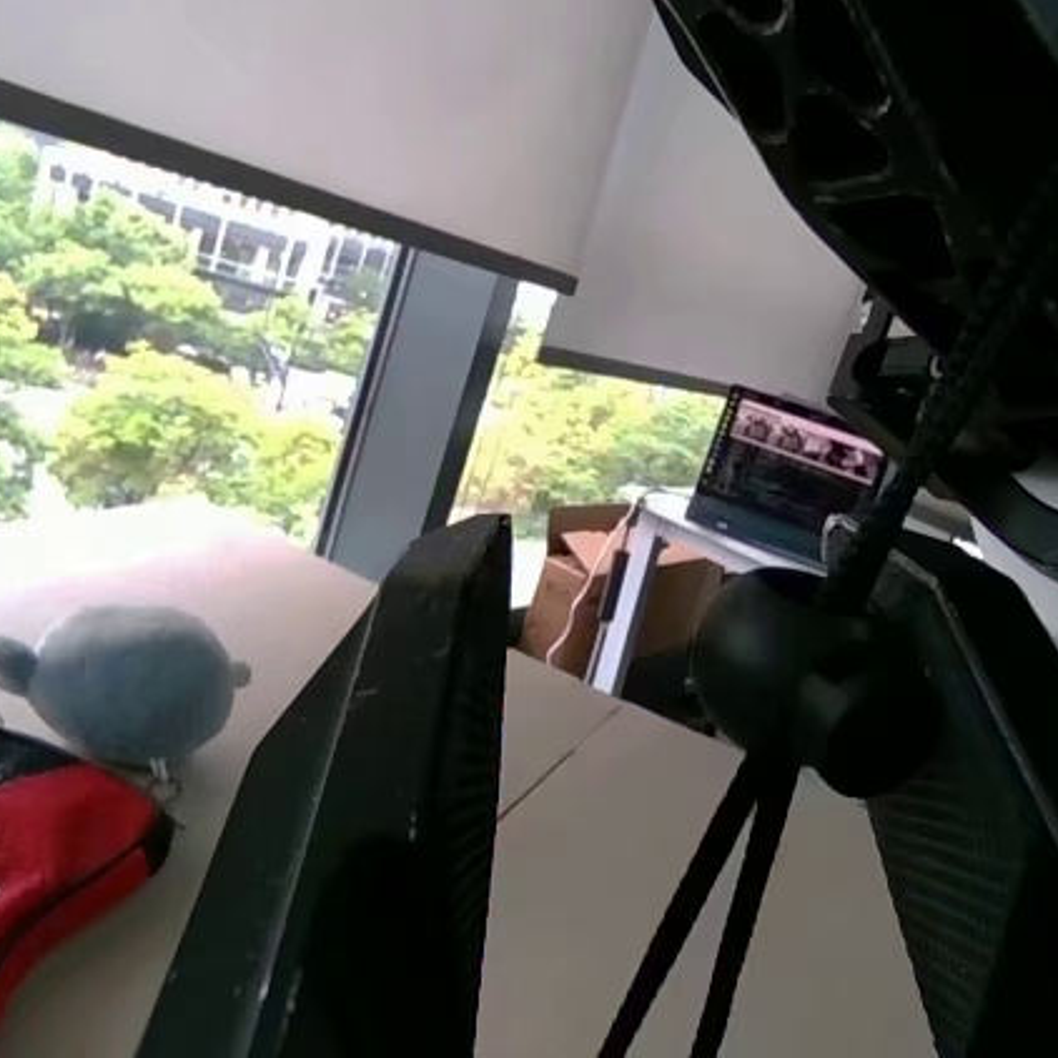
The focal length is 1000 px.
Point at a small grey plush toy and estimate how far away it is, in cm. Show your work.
Pixel: (134, 683)
Endpoints: (60, 622), (207, 739)
Size in pixels = √((207 - 60)² + (739 - 622)²) = 188 px
True size ≈ 7.8 cm
Distance from the camera = focal length × true size / size in pixels = 1000 × 7.8 / 188 = 41.5 cm
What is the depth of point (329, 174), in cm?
86.5
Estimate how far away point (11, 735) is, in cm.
36.1
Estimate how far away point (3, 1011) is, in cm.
27.3
